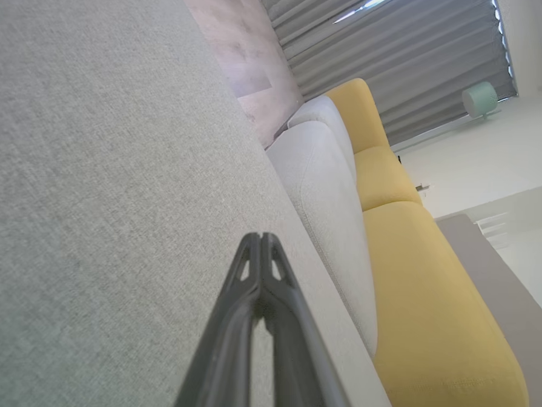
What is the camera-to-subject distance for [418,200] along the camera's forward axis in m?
1.729

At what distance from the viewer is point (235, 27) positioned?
193.0 centimetres

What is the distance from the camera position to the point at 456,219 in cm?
181.1

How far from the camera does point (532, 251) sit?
65.53 inches

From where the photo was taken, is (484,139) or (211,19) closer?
(211,19)

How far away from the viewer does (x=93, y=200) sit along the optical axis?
14.1 cm

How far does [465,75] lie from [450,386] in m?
3.411

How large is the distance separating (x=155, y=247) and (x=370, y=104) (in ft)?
9.380

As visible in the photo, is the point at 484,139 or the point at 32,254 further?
the point at 484,139

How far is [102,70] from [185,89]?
0.089m

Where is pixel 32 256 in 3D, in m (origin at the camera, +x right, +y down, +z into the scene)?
(-0.095, 0.021, 0.110)

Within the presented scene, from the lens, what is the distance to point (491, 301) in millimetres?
1208

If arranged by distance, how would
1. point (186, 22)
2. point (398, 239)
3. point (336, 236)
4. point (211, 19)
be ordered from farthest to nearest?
1. point (211, 19)
2. point (398, 239)
3. point (336, 236)
4. point (186, 22)

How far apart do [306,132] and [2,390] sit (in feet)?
4.126

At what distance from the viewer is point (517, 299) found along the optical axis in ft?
3.819

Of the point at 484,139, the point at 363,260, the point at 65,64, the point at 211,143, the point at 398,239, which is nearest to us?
the point at 65,64

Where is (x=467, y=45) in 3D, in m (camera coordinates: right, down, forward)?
(1.973, -1.594, 3.062)

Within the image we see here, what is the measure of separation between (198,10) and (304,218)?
4.314ft

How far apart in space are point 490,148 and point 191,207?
2865 millimetres

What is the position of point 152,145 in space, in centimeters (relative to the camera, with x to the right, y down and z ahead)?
(-7.7, -3.8, 19.1)

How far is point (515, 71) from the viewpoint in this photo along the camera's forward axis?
303.8cm

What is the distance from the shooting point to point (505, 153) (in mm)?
2206

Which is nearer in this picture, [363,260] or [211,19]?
[363,260]
